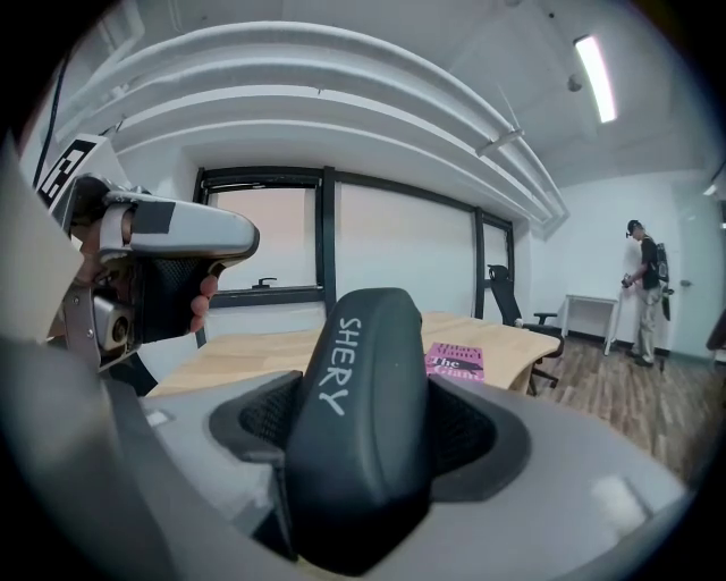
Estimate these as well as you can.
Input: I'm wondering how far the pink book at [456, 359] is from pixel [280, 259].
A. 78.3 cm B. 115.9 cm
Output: B
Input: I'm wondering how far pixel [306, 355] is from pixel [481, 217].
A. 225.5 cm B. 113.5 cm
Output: A
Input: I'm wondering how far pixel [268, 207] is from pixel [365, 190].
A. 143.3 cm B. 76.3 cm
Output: B
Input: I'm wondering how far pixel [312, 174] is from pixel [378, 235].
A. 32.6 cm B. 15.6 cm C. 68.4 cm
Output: C
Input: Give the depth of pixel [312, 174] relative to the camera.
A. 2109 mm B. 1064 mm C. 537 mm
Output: B
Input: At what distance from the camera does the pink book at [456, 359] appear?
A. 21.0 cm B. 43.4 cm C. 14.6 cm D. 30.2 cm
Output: B
